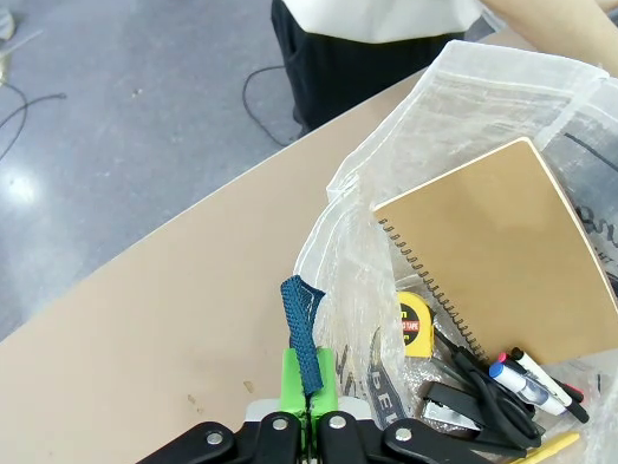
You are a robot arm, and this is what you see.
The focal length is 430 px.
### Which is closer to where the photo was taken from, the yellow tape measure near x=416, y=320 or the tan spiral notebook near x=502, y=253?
The tan spiral notebook.

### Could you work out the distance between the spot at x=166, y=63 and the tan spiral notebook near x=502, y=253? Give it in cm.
~177.0cm

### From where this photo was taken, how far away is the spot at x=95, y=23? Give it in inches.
Looks like 71.9in.

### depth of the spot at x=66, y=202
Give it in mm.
Its depth is about 1506mm.

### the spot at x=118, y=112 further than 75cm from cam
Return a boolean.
true

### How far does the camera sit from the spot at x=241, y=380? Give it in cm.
Maybe 38.2cm.

